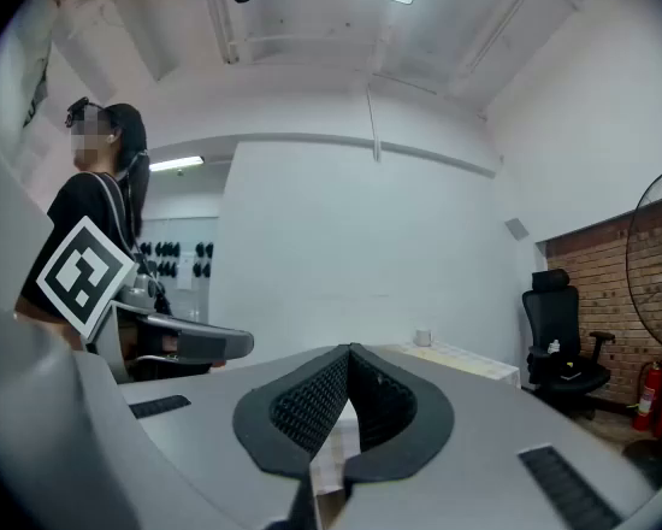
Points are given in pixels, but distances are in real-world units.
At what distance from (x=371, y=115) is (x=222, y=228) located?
4.597ft

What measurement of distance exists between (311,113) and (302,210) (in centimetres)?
82.0

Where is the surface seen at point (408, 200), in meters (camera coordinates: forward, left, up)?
(1.144, -0.533, 0.447)

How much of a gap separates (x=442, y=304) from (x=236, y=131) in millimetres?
1890

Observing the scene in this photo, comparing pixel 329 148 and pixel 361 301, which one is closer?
pixel 361 301

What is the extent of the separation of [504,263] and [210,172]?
3.893 m

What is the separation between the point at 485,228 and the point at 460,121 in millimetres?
1189

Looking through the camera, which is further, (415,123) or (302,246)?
(415,123)

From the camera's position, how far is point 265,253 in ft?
3.391

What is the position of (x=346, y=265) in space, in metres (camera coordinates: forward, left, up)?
(1.053, -0.087, -0.004)

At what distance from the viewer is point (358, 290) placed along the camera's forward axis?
1037 mm

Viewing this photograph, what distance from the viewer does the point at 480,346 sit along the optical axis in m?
1.030

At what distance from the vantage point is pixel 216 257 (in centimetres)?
101.2

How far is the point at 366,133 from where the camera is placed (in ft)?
3.770

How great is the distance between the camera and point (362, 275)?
1.052 m

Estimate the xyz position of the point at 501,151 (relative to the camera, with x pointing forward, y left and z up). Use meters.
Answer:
(1.204, -1.731, 1.172)

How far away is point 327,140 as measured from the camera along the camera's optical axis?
1.161 metres

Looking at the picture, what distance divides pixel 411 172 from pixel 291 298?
3.944 ft

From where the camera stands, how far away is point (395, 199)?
1.137m

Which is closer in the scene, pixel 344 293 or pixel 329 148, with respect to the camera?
pixel 344 293

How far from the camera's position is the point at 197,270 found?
2192mm
